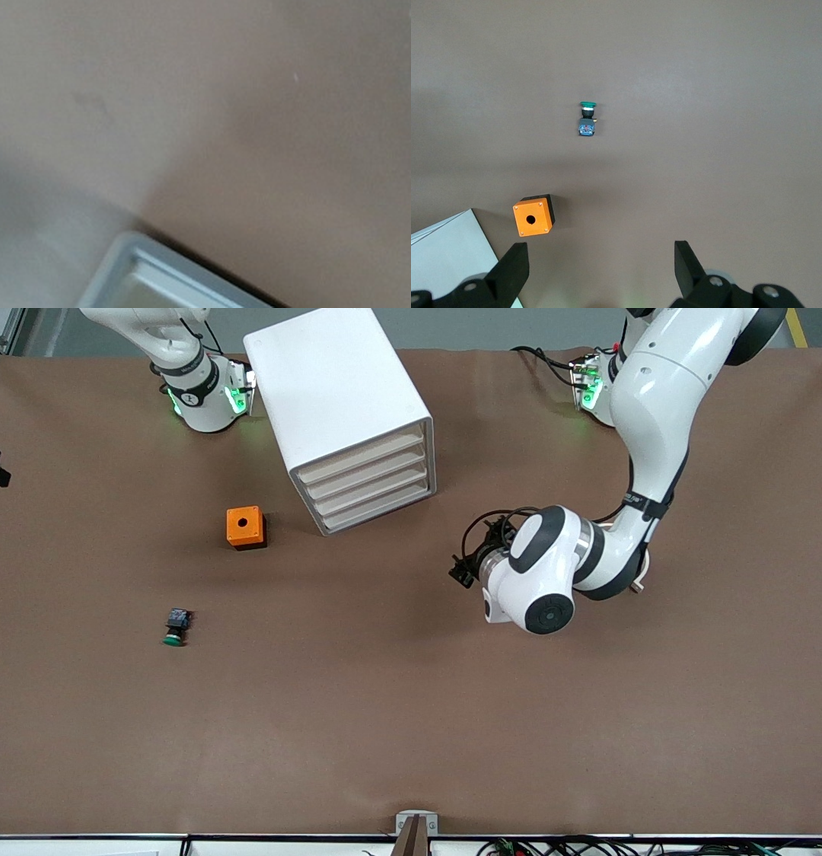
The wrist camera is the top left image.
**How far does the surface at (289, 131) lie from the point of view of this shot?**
274 millimeters

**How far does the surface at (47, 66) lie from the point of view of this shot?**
307 millimeters

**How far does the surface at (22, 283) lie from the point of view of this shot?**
562 millimeters

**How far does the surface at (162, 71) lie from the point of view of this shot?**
276 millimeters

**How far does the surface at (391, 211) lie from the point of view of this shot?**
286 millimeters

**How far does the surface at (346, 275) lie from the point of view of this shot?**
341 millimeters

